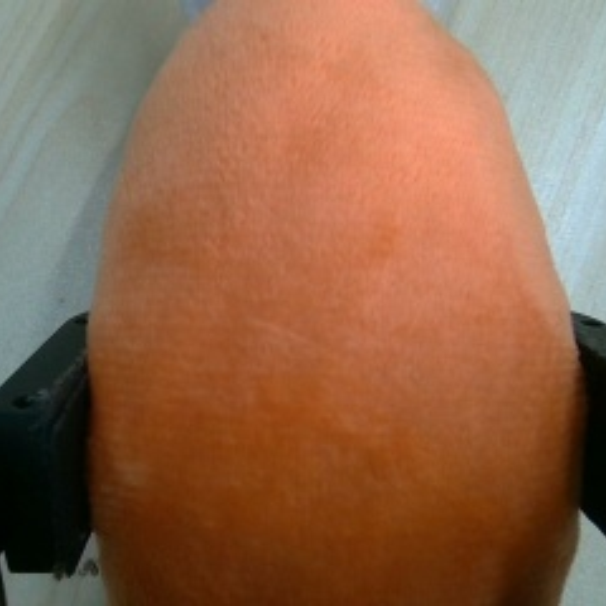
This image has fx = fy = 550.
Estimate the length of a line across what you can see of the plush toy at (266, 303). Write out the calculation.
Real size: about 6.5 cm
Endpoints: (94, 303), (566, 303)
Apparent size = 566 - 94 = 472 px
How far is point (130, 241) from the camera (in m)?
0.07
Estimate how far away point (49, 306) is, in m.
0.12
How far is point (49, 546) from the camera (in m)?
0.07
